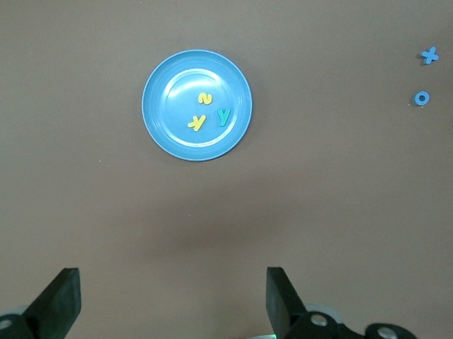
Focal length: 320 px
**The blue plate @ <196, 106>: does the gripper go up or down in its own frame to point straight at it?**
It's up in the gripper's frame.

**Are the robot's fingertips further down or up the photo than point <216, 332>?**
The robot's fingertips are further up in the photo.

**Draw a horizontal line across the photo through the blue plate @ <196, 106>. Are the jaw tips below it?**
Yes.

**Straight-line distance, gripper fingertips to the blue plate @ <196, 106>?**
17.5 inches in a straight line.

